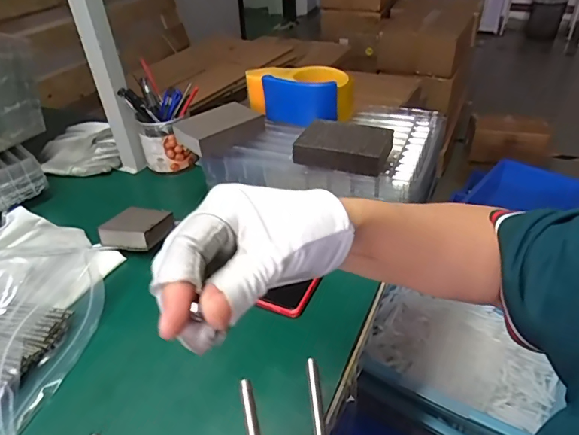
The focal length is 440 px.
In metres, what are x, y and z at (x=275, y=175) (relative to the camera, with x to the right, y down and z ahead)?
(-0.017, -0.052, 0.553)

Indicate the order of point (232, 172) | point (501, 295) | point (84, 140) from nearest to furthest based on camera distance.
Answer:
point (501, 295)
point (232, 172)
point (84, 140)

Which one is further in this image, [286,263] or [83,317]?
[83,317]

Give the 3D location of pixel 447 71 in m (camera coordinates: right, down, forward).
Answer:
(0.766, -0.704, 2.141)

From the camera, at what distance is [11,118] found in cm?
63.0

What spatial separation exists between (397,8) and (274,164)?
189.3cm

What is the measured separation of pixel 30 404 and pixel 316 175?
1.190 ft

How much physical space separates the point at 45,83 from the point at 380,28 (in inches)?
54.28

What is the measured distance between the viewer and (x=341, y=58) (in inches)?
66.76

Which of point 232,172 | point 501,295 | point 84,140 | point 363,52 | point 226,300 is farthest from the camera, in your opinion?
point 363,52

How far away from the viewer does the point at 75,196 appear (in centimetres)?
70.0

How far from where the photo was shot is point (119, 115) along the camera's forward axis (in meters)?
0.646

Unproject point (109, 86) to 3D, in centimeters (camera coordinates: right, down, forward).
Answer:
(-25.1, -18.3, 61.7)

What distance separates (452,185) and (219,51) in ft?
3.885

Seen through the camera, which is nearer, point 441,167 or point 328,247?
point 328,247

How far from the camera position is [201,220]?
218 millimetres

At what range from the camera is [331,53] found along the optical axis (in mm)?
1665

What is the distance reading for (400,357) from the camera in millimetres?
774

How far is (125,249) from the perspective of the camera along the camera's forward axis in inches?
21.39

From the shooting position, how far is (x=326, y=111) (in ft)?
1.867

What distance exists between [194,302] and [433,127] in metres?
0.481

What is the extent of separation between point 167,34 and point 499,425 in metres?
2.340
